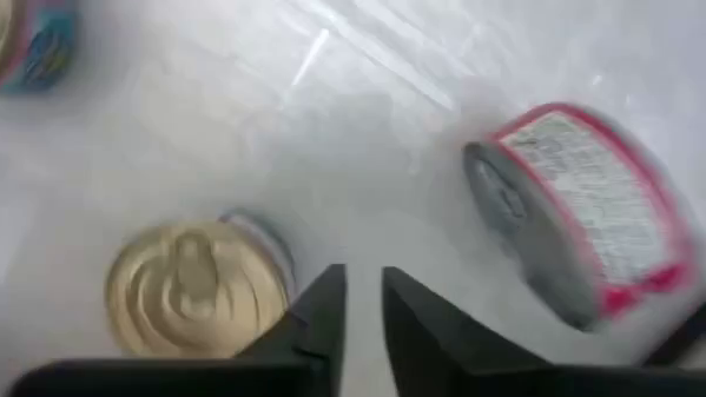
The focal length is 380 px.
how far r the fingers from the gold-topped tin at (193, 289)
Approx. 0.102 m.
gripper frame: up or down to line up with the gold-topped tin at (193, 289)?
Down.
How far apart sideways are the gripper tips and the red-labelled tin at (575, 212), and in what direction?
Right 0.057 m.
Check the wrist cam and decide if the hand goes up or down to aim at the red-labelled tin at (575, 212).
Up.
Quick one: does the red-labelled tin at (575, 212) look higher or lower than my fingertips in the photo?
Higher.
